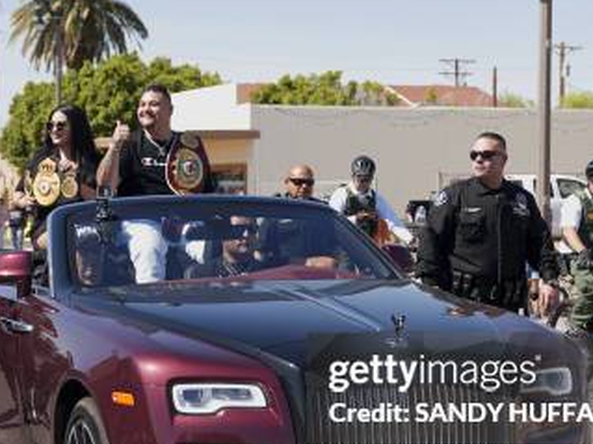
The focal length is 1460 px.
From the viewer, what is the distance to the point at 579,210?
41.1ft

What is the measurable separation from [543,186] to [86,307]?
1449 centimetres

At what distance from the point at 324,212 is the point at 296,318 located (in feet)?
5.30

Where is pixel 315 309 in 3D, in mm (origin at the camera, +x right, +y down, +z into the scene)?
(71, 335, 5602)

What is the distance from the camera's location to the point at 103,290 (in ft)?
20.2

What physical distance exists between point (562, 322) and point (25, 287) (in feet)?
36.0

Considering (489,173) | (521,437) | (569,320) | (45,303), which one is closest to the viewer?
(521,437)

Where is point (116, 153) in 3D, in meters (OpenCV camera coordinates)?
(-1.07, -0.41, 8.68)

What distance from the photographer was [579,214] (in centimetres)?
1253

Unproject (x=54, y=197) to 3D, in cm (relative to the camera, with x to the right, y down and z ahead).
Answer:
(-147, -15, 886)

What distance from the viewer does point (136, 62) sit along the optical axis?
249 feet

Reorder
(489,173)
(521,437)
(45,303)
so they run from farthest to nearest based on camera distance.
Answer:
(489,173)
(45,303)
(521,437)

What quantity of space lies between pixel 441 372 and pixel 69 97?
69.2 m

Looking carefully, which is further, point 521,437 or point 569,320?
point 569,320

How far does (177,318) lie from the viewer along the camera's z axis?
17.9 feet

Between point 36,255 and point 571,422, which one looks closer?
point 571,422

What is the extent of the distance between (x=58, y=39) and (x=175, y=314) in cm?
3502

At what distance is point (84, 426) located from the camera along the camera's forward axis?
5.48m

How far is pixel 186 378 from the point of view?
16.3ft

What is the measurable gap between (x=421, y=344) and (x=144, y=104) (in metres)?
4.37

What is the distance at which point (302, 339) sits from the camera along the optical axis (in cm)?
517

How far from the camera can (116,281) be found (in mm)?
6302

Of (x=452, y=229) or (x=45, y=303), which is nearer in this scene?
(x=45, y=303)
